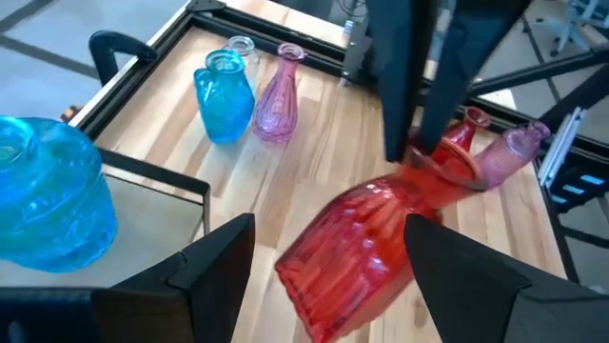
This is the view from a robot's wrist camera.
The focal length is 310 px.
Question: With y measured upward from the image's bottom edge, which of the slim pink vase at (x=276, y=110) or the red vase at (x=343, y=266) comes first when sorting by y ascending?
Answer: The red vase.

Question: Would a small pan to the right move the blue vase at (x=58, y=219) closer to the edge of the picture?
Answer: Yes.

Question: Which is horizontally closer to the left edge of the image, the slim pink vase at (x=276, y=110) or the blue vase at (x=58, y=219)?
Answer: The blue vase.

